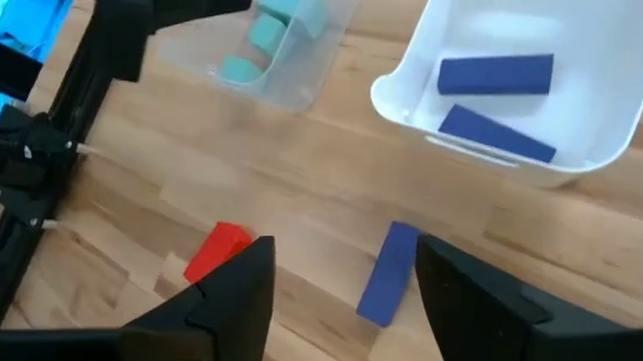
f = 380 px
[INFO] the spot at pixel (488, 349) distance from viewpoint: 0.070 metres
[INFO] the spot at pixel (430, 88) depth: 0.309 metres
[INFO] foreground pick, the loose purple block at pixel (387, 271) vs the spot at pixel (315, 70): the loose purple block at pixel (387, 271)
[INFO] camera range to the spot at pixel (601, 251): 0.240 metres
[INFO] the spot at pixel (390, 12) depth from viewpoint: 0.345 metres
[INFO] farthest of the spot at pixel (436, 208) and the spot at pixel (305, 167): the spot at pixel (305, 167)
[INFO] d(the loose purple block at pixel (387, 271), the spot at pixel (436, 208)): 0.061 metres
